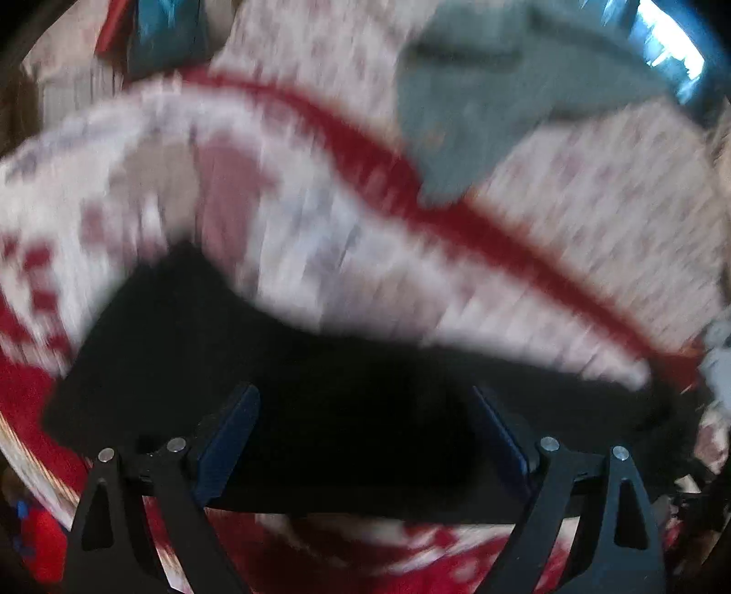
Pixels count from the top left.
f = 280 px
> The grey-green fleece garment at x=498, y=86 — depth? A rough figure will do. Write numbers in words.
Twenty-six centimetres.
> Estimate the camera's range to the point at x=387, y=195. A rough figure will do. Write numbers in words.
Thirty-five centimetres.
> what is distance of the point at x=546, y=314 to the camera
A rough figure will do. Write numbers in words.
Thirty-one centimetres.
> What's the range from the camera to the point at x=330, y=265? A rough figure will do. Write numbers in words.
Twenty-six centimetres.
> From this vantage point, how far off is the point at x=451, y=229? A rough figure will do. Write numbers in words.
Thirty-seven centimetres.
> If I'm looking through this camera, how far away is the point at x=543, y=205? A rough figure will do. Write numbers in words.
Thirty-six centimetres.
